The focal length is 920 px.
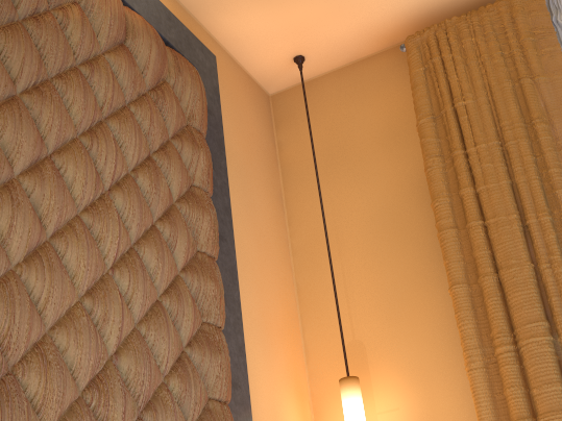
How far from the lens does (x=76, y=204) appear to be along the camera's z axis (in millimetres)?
2904

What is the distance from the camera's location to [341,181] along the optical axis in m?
4.65

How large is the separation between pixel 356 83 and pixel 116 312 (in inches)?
94.0

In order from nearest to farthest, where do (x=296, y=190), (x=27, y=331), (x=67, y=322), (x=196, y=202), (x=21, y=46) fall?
(x=27, y=331), (x=67, y=322), (x=21, y=46), (x=196, y=202), (x=296, y=190)

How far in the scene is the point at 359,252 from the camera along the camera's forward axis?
4.45 m

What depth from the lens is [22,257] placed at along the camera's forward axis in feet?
8.41

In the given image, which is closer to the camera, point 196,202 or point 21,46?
point 21,46

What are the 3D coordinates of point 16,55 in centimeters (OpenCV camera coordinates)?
(-81, -48, 281)

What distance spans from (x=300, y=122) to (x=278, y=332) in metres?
1.26

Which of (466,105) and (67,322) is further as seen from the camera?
(466,105)

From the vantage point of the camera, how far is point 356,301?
14.3ft

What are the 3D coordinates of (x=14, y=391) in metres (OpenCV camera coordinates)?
(-0.68, 0.46, 2.34)

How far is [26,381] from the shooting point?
2.42 m

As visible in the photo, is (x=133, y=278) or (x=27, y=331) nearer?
(x=27, y=331)

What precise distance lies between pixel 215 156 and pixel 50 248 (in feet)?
4.72

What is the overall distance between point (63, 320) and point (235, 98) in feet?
7.14

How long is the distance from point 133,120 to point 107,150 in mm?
280

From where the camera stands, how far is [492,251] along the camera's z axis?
397 centimetres

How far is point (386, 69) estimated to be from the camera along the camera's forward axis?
189 inches

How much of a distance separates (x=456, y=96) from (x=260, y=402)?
1670 mm

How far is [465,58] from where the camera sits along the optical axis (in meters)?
4.38

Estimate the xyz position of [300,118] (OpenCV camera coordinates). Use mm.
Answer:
(105, -492, 4923)

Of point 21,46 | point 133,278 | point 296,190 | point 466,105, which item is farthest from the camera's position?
point 296,190
